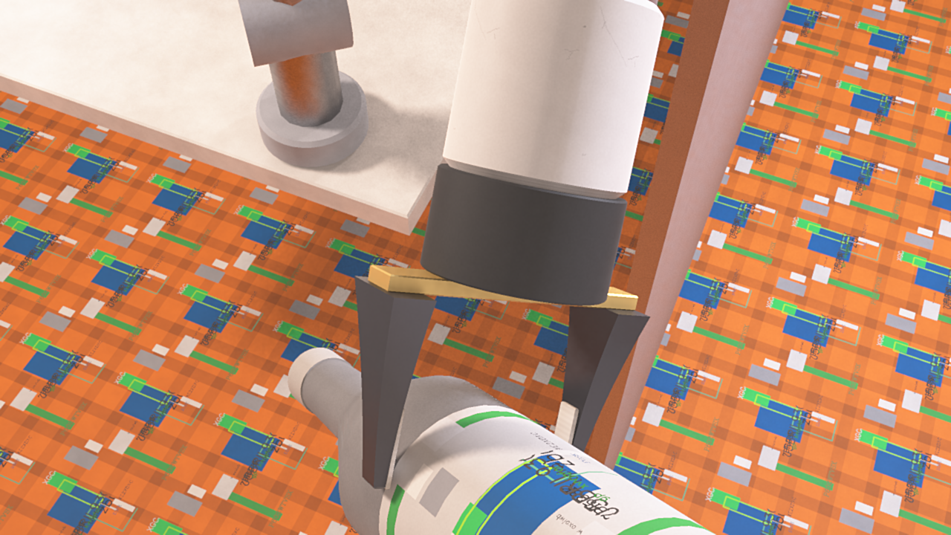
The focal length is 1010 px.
Relative to the camera, point 264,140 sits at a depth of ninety-four centimetres.
The image puts point 252,57 at a depth of eighty-three centimetres.
In camera coordinates, point 359,33 has a depth of one hundred four centimetres.
The distance between the camera and point 565,336 comes out to one hundred sixty-four centimetres.
Point 206,422 has a depth from the camera of one hundred fifty-five centimetres.
The distance between the lens and point 272,190 is one hundred eighty-one centimetres.
